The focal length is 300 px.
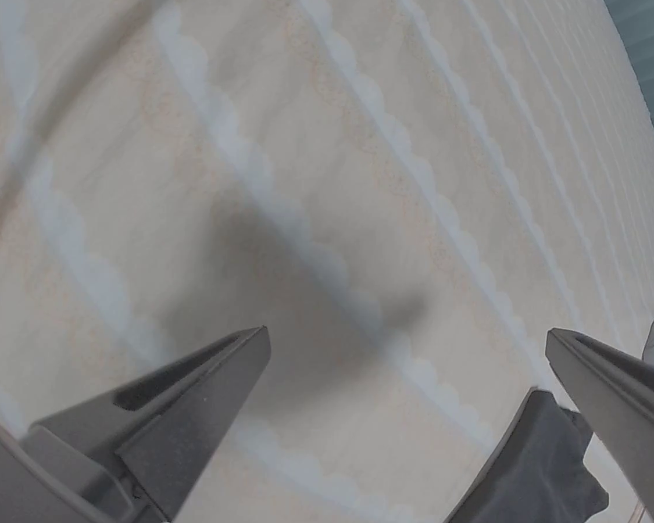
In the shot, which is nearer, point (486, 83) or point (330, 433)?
point (330, 433)

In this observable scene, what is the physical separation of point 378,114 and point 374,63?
0.033 metres

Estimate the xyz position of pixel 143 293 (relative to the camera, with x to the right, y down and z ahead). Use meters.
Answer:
(-0.070, 0.014, 0.113)

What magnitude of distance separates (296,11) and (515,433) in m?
0.321

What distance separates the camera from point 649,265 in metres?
0.411

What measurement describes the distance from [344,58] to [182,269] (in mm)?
130

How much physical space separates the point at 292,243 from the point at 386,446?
0.395 feet

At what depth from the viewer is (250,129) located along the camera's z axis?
0.126m

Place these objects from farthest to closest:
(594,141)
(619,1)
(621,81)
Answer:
(619,1) → (621,81) → (594,141)

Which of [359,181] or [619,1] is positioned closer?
[359,181]

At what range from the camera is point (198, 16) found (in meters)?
0.109

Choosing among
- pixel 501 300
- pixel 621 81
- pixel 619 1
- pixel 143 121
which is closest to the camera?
pixel 143 121

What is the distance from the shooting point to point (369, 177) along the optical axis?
0.491 feet

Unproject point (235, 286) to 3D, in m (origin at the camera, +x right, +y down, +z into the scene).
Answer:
(-0.037, 0.011, 0.127)

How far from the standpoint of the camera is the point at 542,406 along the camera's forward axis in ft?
0.659

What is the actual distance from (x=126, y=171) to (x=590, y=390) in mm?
167

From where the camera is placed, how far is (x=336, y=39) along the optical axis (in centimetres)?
13.7

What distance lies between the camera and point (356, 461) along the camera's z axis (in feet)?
0.492

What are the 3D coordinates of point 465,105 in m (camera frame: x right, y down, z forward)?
(0.095, -0.108, 0.176)

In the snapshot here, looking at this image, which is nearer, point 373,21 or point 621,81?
point 373,21

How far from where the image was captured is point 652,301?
423 mm

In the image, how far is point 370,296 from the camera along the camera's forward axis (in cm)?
15.2

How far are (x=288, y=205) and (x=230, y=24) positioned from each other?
0.092 m
